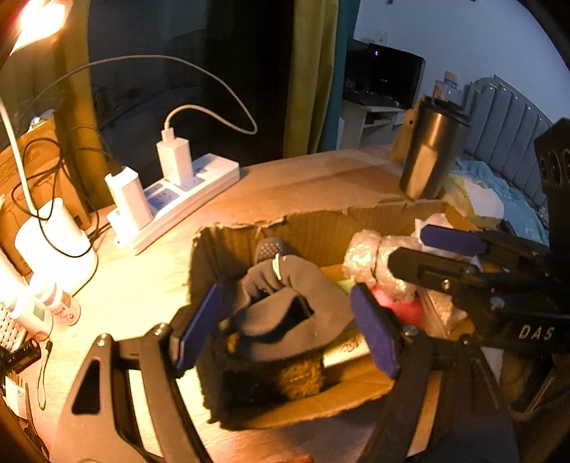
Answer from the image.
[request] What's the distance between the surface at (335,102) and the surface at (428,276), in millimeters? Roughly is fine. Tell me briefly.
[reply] Best guess: 960 millimetres.
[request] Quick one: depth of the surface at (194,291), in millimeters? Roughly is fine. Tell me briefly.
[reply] I'd estimate 118 millimetres.
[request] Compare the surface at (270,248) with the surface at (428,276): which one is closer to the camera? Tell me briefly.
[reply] I'd say the surface at (428,276).
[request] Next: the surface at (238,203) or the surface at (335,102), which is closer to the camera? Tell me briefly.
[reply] The surface at (238,203) is the nearer one.
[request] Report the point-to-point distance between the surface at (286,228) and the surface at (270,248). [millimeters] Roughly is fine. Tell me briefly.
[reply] Somewhere around 19 millimetres.
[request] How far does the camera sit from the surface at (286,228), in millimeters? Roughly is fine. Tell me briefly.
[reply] It's about 165 millimetres away.
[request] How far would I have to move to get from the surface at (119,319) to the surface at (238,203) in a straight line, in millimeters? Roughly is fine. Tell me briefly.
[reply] My estimate is 200 millimetres.
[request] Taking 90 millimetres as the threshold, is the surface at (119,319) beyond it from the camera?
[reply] yep
